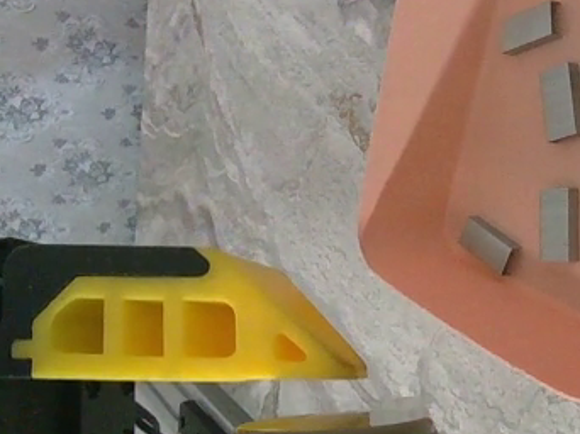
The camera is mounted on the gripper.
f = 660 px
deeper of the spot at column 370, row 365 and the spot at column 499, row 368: The spot at column 370, row 365
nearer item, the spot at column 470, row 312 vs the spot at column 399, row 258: The spot at column 470, row 312
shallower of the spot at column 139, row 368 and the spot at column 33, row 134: The spot at column 139, row 368
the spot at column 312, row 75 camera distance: 37.9 centimetres
